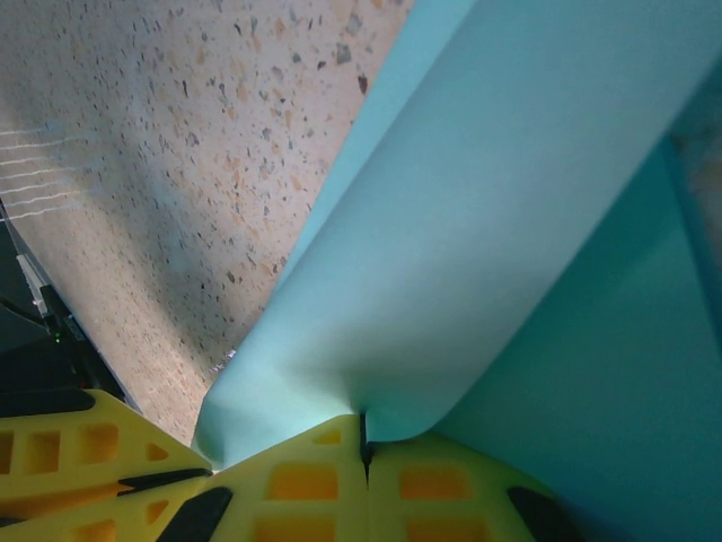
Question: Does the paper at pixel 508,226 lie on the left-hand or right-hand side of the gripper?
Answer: right

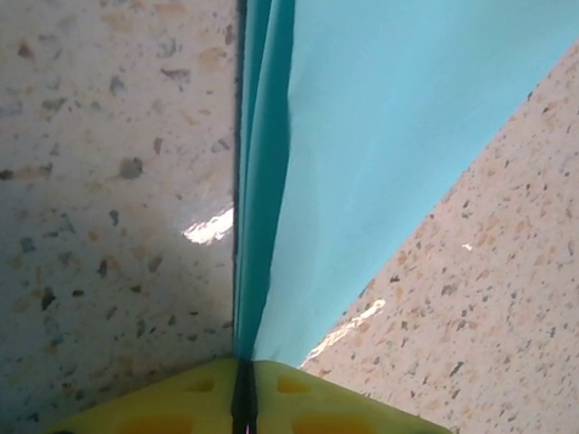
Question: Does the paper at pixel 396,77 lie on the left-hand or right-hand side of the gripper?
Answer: right

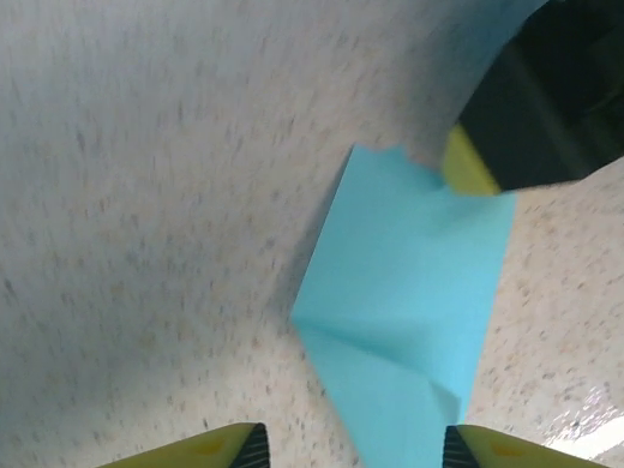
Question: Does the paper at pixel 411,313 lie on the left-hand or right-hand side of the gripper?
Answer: right

